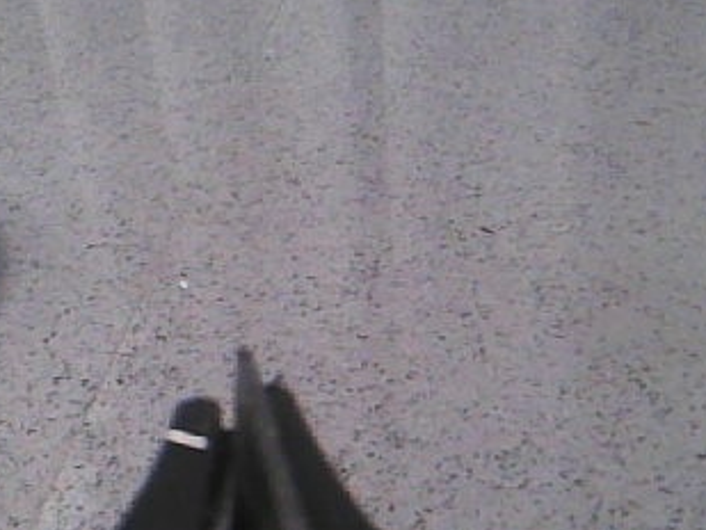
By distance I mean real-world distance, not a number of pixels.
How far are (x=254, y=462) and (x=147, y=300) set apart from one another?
32.2 cm

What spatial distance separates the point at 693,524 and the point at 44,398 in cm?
20.0

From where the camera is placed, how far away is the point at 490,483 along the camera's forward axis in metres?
0.34

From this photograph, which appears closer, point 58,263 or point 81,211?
point 58,263

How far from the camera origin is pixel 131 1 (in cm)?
65.3

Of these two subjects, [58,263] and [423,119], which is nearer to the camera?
[58,263]

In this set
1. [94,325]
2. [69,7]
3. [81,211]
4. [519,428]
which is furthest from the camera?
[69,7]

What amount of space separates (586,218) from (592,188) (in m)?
0.02

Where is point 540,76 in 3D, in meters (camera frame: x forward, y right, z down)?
(0.543, 0.088, -0.090)

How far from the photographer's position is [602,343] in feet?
1.26

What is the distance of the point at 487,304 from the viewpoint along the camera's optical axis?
404mm

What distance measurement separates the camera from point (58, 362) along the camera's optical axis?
0.39 m

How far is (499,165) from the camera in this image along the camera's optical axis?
0.48 m

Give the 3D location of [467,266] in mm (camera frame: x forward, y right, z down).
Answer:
(423, 41, 0)

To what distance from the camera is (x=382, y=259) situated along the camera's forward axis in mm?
428

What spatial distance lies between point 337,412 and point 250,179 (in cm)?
14.9

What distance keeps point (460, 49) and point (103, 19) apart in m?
0.21

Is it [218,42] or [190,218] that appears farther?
[218,42]

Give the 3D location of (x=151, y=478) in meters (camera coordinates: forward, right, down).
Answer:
(0.095, -0.017, 0.018)

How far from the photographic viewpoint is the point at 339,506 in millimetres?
92

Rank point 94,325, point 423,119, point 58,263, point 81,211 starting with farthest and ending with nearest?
point 423,119
point 81,211
point 58,263
point 94,325

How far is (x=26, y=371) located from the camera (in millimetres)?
383
